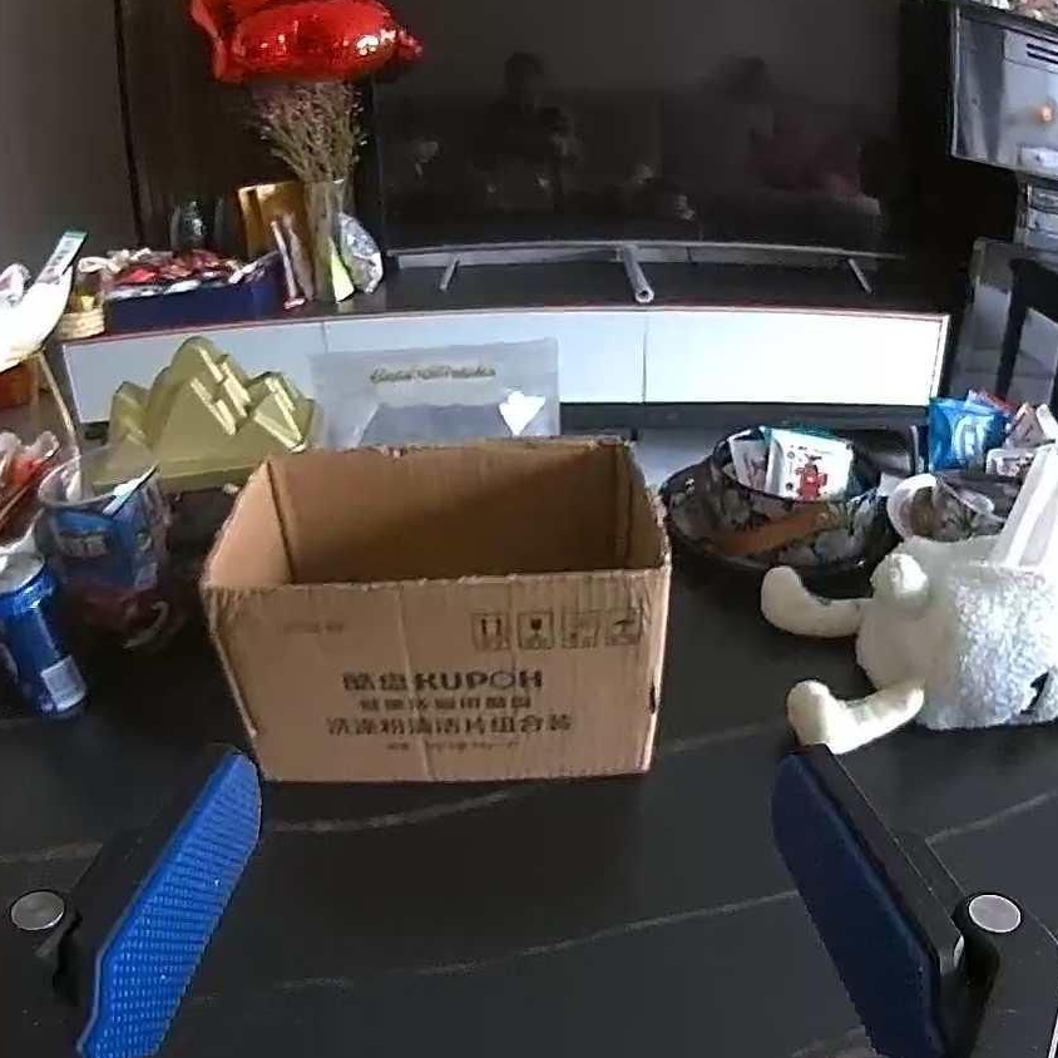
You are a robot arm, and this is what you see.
<question>Can I get the width of the open brown cardboard box at 441,637 (centimetres)? Return JSON.</question>
<answer>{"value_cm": 23.3}</answer>
